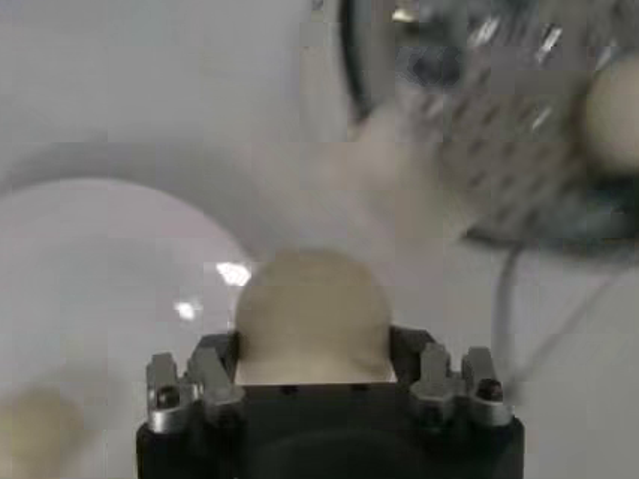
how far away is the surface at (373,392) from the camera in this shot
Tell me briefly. The camera is 16.2 centimetres from the surface at (373,392).
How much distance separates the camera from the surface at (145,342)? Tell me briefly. Estimated at 43.5 centimetres.
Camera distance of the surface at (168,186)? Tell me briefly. Estimated at 42.8 centimetres.
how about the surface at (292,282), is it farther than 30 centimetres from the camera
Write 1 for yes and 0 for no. 0
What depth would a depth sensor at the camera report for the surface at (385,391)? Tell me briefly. That's 16.3 centimetres.
